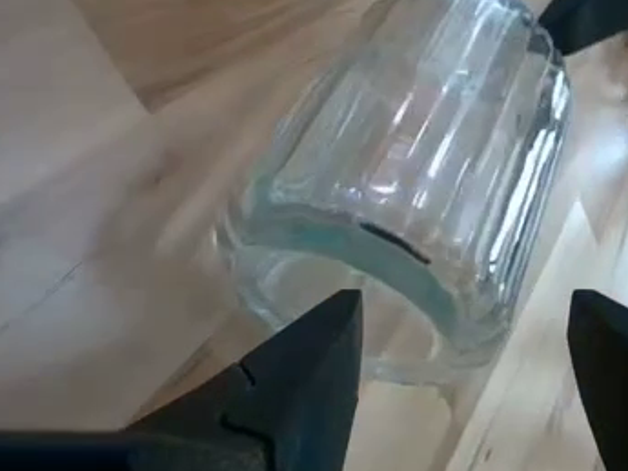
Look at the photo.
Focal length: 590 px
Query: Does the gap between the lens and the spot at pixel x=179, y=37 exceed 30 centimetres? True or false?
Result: False
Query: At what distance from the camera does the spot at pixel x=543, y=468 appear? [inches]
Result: Maybe 8.7 inches.
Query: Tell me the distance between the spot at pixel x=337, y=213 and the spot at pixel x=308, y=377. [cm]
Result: Somewhere around 3.8 centimetres.
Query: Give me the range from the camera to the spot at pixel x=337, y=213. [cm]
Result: 10.4 centimetres, roughly.
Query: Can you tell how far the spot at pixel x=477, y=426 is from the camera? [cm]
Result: Somewhere near 19.4 centimetres.
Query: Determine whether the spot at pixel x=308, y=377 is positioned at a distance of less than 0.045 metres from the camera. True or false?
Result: False
